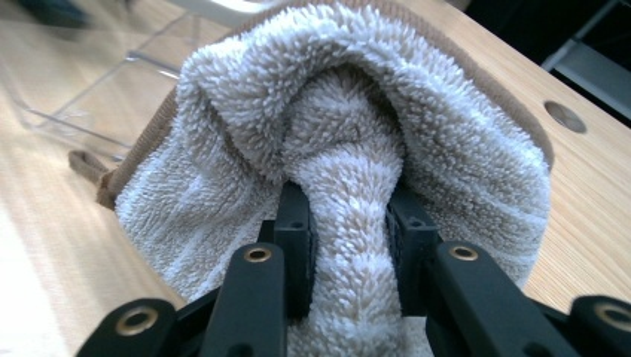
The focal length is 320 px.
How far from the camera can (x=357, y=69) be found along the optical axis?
0.08m

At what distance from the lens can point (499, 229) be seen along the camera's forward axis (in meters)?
0.08

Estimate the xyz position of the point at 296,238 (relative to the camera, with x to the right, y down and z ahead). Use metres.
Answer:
(-0.004, 0.013, 0.071)

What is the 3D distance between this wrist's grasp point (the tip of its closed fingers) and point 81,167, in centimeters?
12.0

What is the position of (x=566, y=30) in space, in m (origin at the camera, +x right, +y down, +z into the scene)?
(1.188, -0.698, 1.518)

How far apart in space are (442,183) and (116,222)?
0.13 metres

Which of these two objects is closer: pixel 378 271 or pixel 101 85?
pixel 378 271

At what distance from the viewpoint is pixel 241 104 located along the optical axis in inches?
2.95

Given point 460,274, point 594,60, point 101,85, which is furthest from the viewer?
point 594,60

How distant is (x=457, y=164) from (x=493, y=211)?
0.055 ft

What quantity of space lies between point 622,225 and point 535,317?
0.29 m

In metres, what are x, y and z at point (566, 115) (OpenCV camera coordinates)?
(0.270, -0.068, 0.345)

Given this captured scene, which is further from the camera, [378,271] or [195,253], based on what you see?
[195,253]

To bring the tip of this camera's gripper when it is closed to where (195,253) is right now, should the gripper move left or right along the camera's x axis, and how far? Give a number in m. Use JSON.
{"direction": "left", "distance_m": 0.044}

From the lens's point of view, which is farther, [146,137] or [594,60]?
[594,60]

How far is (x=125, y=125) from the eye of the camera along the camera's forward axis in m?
0.17

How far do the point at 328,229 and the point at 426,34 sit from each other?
0.05m

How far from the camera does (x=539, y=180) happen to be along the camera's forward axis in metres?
0.08

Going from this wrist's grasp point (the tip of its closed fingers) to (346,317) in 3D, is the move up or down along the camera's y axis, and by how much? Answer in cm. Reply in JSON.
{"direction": "down", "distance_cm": 2.4}

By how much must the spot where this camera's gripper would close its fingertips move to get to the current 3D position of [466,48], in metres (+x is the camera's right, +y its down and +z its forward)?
(0.166, -0.157, 0.259)

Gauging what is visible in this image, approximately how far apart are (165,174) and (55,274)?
0.246ft

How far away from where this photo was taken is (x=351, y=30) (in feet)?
0.23

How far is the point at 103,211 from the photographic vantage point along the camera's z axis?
13.9 cm

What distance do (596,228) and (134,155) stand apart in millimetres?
303

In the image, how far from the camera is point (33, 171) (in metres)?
0.14

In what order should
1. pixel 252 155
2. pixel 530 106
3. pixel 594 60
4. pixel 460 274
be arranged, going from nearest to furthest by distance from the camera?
1. pixel 460 274
2. pixel 252 155
3. pixel 530 106
4. pixel 594 60

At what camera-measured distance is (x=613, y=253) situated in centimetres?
22.7
